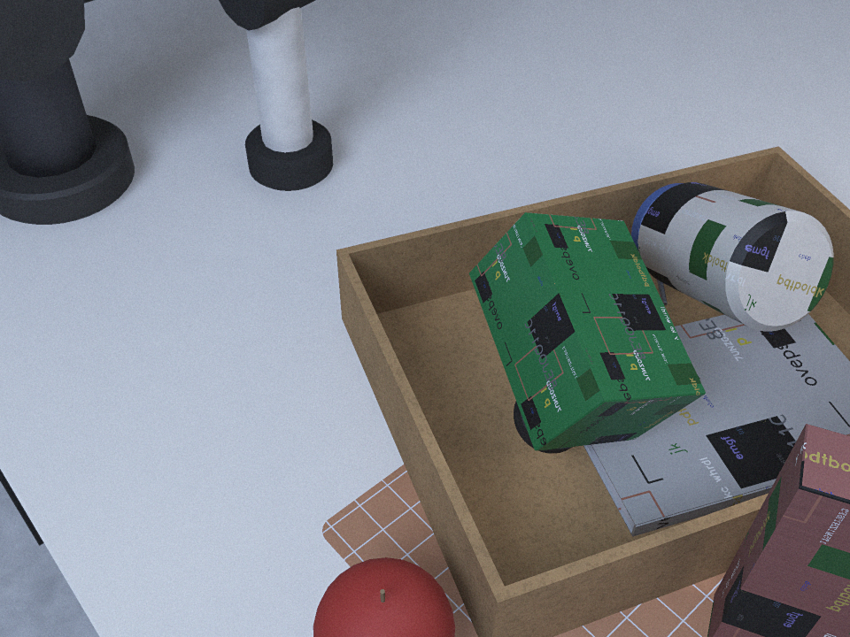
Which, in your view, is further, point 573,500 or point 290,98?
point 290,98

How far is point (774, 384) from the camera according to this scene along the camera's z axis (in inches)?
25.45

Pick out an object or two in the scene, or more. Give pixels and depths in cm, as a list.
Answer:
- jar [735,253]: 58.8 cm

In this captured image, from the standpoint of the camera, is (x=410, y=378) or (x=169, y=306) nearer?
(x=410, y=378)

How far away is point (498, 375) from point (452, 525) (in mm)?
172

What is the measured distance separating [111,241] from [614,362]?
1.561ft

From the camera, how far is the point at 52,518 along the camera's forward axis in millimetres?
581

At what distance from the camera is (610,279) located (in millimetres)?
566

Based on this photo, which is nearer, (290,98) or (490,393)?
(490,393)

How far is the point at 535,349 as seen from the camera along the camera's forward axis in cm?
55.2

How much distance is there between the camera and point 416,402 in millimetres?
556

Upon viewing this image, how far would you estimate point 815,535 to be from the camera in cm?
41.4

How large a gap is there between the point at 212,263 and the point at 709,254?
0.411 m

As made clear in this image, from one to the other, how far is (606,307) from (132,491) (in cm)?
34.2

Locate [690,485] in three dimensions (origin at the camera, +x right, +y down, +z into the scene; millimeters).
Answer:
(178, 112, 584)

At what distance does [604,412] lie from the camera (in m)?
0.521

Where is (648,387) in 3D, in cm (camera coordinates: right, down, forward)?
(13.5, 4.2, 52.7)

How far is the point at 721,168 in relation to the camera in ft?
2.425
